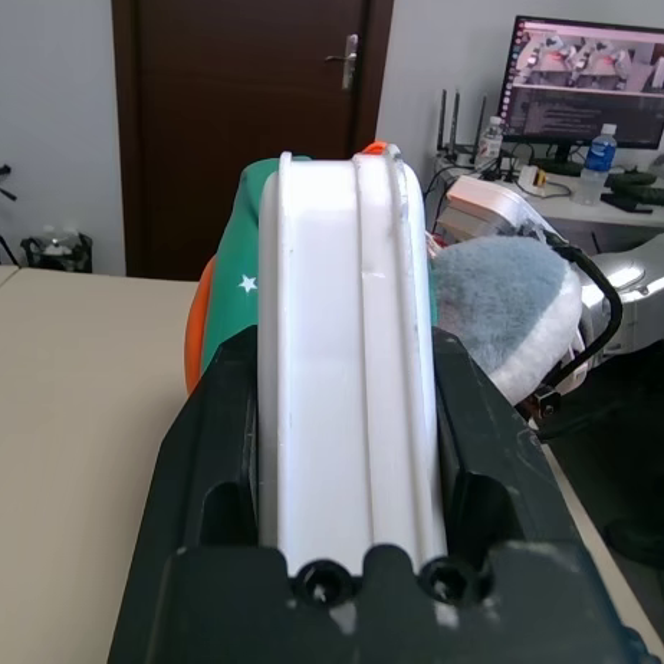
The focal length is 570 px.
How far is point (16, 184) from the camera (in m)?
2.16
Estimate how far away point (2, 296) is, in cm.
64.7
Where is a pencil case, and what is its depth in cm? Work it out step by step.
Pixel: (342, 361)
Edge pixels: (258, 367), (432, 358)
Apparent span = √((432 - 258)² + (367 - 358)²) = 174 px
True span ≈ 2.8 cm
Distance from the camera = focal length · true span / apparent span = 570 · 2.8 / 174 = 9.2 cm
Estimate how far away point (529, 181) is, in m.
1.54
